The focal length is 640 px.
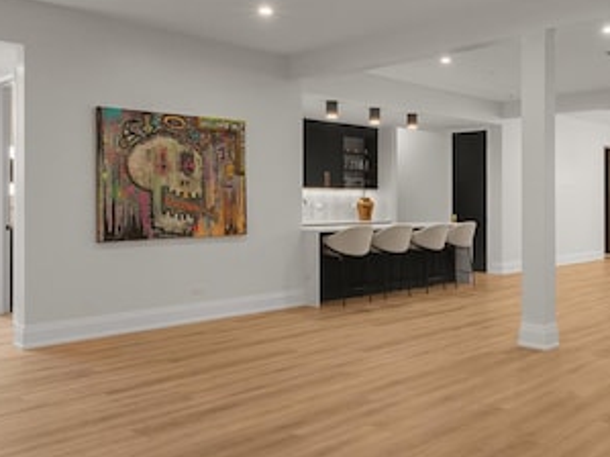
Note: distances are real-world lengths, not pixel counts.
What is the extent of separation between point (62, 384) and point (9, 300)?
3.60 metres

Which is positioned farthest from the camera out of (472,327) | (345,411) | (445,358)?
(472,327)

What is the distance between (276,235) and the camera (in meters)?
7.52

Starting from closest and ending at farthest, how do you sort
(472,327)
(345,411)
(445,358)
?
(345,411), (445,358), (472,327)

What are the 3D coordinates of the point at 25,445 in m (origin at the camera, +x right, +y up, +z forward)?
(-1.36, -1.08, 3.56)

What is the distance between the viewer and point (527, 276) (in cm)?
515

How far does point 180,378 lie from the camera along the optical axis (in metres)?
4.67

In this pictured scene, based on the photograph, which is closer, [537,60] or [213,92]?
[537,60]

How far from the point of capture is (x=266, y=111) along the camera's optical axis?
7.41 meters

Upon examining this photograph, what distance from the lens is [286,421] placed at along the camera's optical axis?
3.62m

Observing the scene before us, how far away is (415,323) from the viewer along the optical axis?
248 inches

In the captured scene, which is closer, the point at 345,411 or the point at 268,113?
the point at 345,411

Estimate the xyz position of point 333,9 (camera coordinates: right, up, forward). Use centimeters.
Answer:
(27, 195, 564)

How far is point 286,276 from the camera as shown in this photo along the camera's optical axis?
7611 mm

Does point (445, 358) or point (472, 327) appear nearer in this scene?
point (445, 358)

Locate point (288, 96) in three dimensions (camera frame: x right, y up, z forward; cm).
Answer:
(-15, 155, 760)

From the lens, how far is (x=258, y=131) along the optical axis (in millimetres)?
7335

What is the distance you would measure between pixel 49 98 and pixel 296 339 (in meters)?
3.00

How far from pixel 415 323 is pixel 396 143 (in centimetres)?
577

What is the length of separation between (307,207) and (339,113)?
1.85 meters

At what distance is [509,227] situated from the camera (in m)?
10.3

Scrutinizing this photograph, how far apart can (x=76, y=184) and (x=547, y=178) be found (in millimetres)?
4166

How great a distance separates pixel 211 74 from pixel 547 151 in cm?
370
